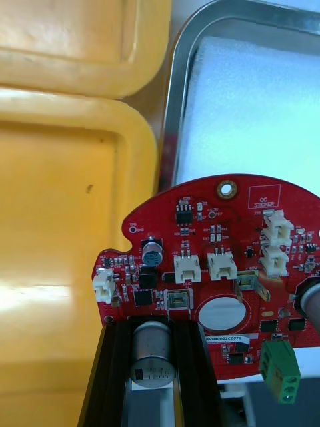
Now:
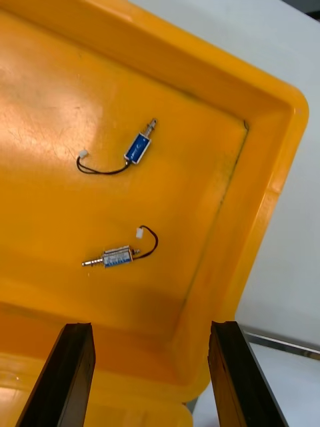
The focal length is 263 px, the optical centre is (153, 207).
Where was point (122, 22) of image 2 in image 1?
out of view
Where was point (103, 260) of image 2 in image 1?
out of view
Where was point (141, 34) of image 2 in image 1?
out of view
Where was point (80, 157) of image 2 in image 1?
out of view
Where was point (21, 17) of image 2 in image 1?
out of view
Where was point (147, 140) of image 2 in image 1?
out of view
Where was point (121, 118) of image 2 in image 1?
out of view
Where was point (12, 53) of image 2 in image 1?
out of view
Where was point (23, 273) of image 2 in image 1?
out of view
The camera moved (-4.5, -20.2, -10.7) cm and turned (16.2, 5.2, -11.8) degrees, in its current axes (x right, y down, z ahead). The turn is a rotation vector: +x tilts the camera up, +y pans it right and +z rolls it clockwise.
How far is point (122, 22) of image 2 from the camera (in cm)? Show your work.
Same point in image 1: out of view, so can't triangulate
Estimated depth: about 20.1 cm
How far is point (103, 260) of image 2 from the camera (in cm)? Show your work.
Same point in image 1: out of view, so can't triangulate
Estimated depth: about 27.0 cm
